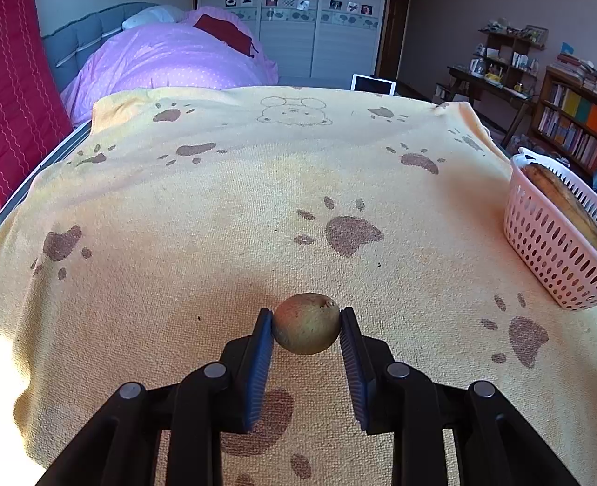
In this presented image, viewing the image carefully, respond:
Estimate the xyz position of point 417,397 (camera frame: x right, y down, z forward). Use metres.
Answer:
(0.032, 0.042, 0.065)

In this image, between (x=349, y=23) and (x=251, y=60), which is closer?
(x=251, y=60)

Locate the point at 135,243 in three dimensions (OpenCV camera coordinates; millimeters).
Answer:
(-117, 1, 183)

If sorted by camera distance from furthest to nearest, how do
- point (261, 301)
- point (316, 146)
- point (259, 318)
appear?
1. point (316, 146)
2. point (261, 301)
3. point (259, 318)

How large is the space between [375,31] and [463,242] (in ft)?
12.475

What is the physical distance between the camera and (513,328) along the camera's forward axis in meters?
0.155

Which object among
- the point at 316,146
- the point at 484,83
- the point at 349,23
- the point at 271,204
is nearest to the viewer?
the point at 271,204

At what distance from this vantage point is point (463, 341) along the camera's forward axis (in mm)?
149

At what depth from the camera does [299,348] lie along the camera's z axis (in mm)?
111

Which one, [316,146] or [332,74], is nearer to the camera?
[316,146]

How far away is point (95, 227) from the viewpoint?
0.191m

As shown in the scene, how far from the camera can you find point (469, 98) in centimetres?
254.8

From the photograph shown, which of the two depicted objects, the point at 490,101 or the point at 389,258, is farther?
the point at 490,101

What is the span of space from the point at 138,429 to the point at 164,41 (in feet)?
4.379

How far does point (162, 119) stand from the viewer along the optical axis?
1.115 feet

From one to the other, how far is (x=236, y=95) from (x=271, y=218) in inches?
11.50

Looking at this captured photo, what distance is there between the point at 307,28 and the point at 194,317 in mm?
3785

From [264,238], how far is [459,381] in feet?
0.511

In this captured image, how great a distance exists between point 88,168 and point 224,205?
0.614 feet

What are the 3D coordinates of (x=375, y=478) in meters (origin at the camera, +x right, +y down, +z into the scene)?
(0.034, 0.108, 0.095)

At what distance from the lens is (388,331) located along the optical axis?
0.155 m

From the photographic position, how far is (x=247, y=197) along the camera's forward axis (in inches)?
8.71

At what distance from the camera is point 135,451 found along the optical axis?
0.047 meters
